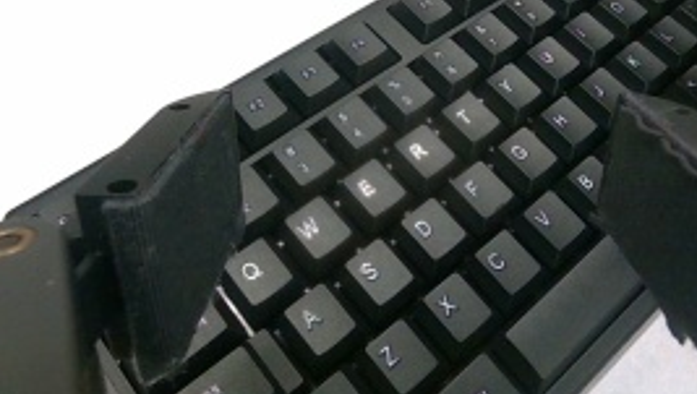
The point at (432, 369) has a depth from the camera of 13.5 centimetres.
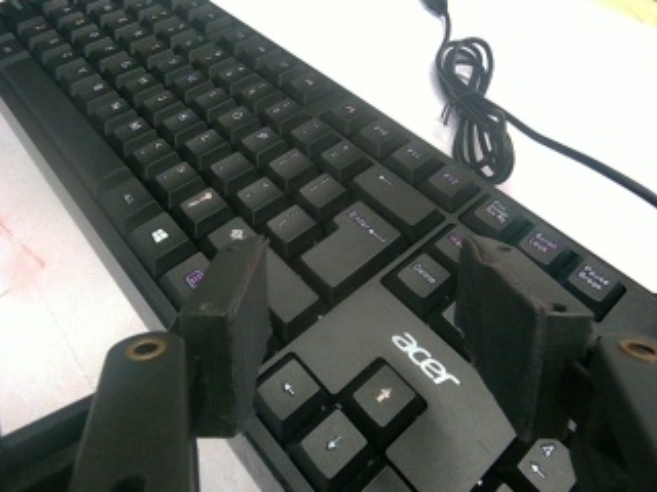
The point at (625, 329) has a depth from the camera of 14.0 centimetres.
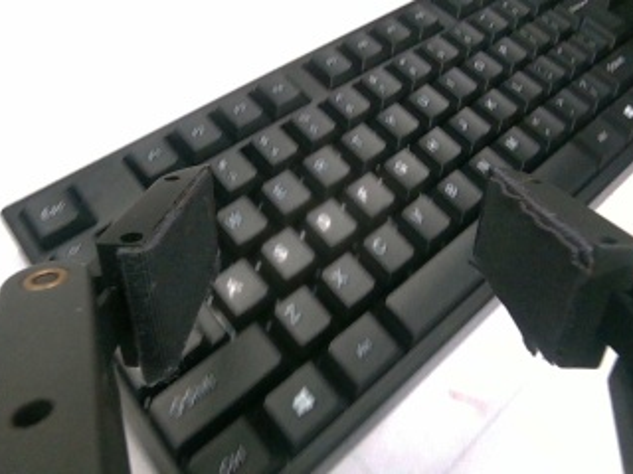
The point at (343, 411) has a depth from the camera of 12.4 centimetres.
